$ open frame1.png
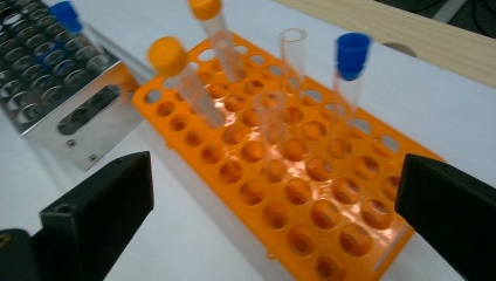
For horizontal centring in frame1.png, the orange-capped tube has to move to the right.
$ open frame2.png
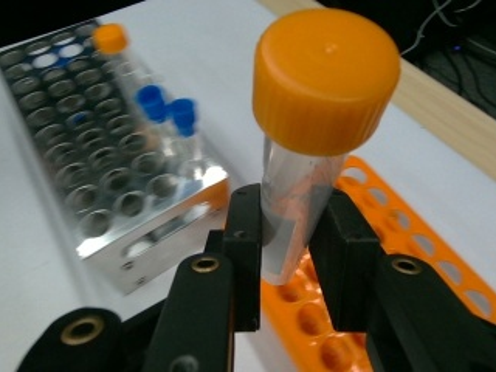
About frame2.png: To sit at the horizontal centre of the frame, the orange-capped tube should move left.
